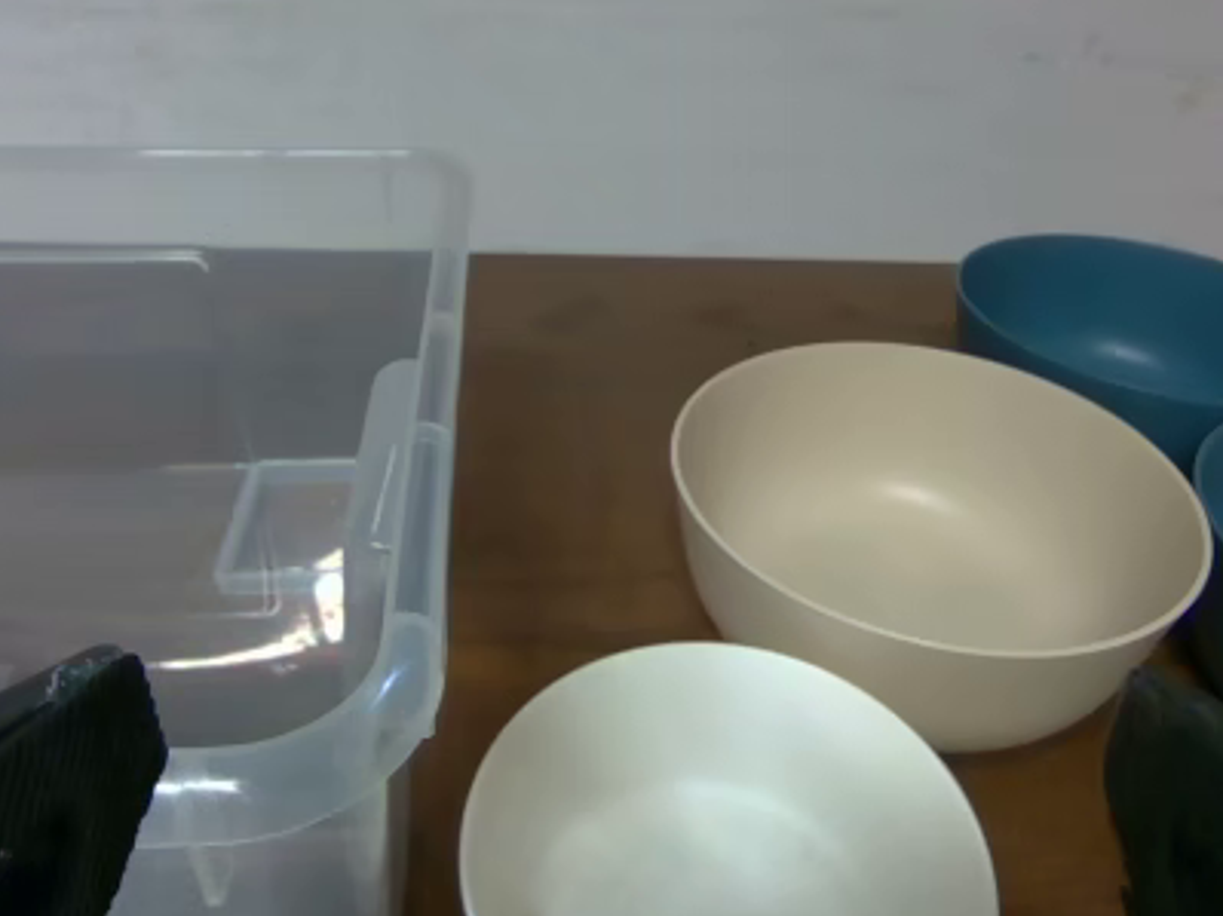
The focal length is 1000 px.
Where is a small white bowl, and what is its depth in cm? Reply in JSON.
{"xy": [718, 798], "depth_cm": 27.2}
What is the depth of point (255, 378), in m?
0.387
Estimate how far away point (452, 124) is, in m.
0.563
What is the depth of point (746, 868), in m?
0.260
